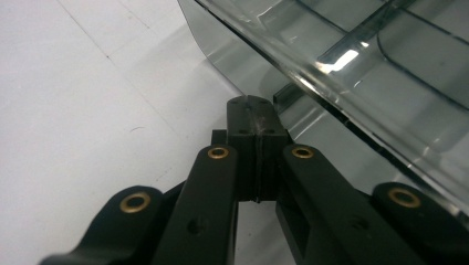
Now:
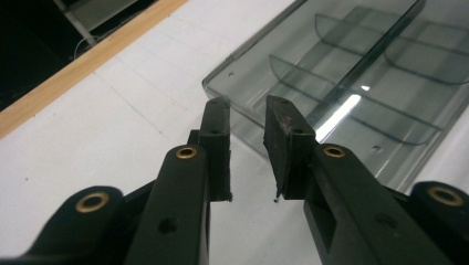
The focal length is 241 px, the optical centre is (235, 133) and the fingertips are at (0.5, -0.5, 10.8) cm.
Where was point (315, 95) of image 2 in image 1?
[342, 24]
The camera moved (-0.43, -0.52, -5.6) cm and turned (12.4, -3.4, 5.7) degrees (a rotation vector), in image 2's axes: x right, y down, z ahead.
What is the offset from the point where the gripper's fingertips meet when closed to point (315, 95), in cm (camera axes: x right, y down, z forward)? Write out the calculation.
Same point in image 1: (342, 24)
Lens distortion: small
Without the rotation = (342, 24) rotated by (-12.4, 3.4, -5.7) degrees = (342, 70)
Parallax in x = 342 − 315 = 27 px
Pixels from centre = 342 − 235 = 107 px
Depth = (focal length × move right − pixels from centre × move ahead) ÷ parallax = (241 × (-0.43) − 107 × (-5.6)) ÷ 27 = (-103.63 − (-599.2)) ÷ 27 = 495.57 ÷ 27 = 18.4 cm
Right of the camera = (x − centre x) × depth ÷ focal length = (315 − 235) × 18.4 ÷ 241 = 6.1 cm
Down from the camera = (y − centre y) × depth ÷ focal length = (95 − 133) × 18.4 ÷ 241 = -2.9 cm
From the fingertips = (right, down, depth) − fingertips = (6.1, -2.9, 18.4) − (0.5, -0.5, 10.8) = (5.6, -2.4, 7.6) cm
Between the fingers? no
